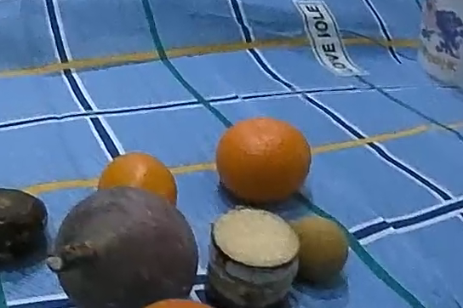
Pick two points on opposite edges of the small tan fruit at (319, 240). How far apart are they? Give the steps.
True span ~ 2.7 cm
Endpoints: (317, 216), (325, 283)
Apparent span = sqrt((325 - 317)**2 + (283 - 216)**2) = 67 px
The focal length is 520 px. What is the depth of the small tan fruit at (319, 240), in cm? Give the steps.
Depth = focal length * true span / apparent span = 520 * 2.7 / 67 = 21.0 cm
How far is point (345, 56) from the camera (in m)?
0.447
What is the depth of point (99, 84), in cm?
36.8
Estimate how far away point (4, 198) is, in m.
0.214
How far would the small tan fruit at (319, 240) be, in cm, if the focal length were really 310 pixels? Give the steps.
Depth = focal length * true span / apparent span = 310 * 2.7 / 67 = 12.5 cm
